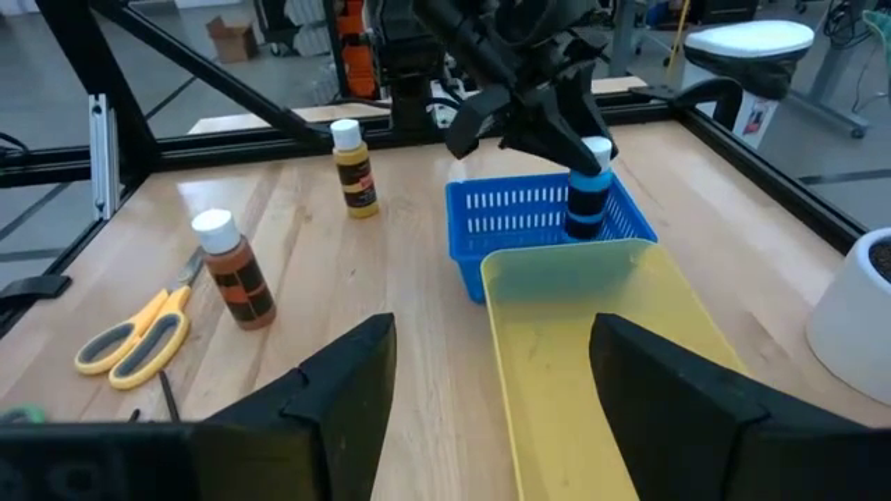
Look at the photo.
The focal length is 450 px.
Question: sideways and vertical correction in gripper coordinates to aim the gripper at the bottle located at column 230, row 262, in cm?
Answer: left: 16.8 cm, down: 6.4 cm

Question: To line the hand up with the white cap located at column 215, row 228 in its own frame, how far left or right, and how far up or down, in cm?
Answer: left: 17.1 cm, down: 3.7 cm

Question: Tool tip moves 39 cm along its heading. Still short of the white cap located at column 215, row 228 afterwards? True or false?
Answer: false

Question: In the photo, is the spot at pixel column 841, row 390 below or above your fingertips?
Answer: below

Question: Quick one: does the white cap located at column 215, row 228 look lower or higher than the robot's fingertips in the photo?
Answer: higher

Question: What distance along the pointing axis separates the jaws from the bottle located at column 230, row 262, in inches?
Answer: about 8.1 in

